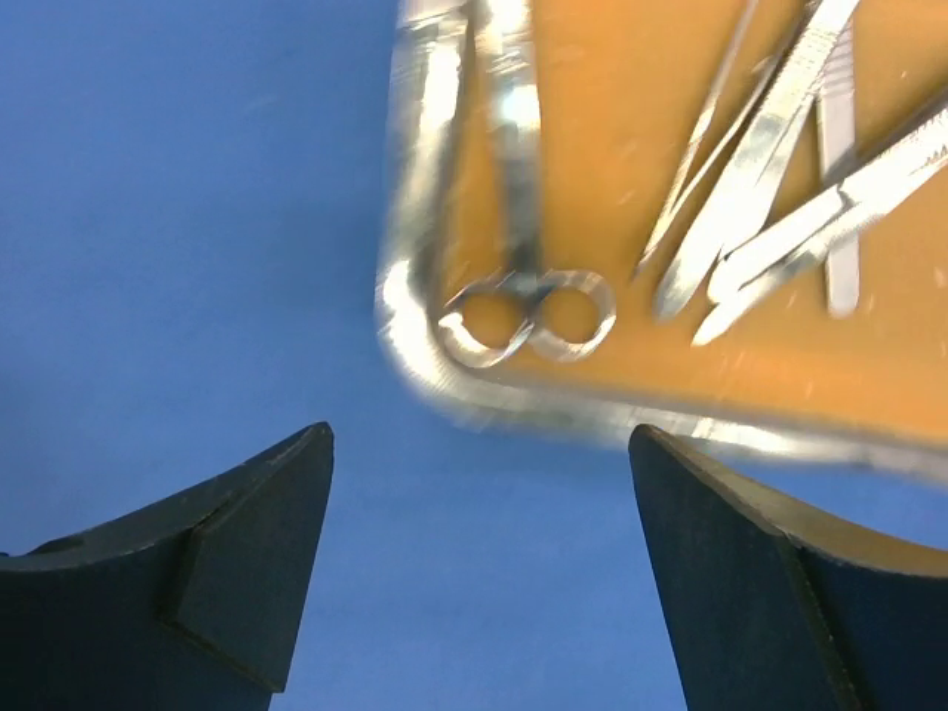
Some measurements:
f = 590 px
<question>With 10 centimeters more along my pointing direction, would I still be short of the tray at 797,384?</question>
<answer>No.</answer>
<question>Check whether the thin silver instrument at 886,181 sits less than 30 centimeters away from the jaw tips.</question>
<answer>Yes.</answer>
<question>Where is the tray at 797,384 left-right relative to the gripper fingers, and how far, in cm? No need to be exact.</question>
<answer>11 to the right</answer>
